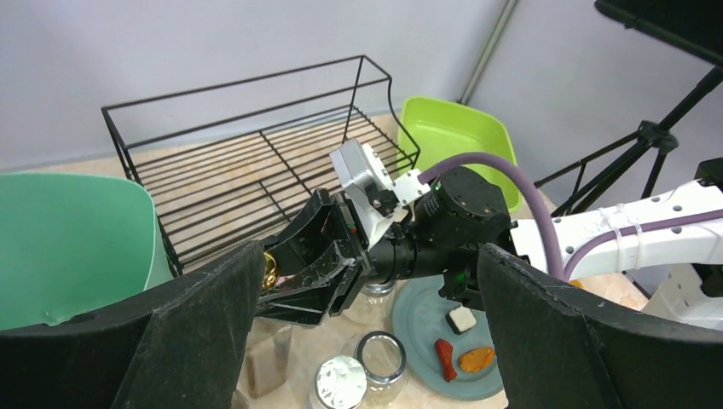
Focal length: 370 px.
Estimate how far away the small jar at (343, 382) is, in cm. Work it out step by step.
Real size ≈ 5.7 cm
Edges: (314, 382), (366, 382)
Apparent size = 366 - 314 = 52 px
Distance = focal length · real size / apparent size = 370 · 5.7 / 52 = 40.6 cm
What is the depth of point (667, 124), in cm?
60.1
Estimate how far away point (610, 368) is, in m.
0.067
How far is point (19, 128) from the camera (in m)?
0.622
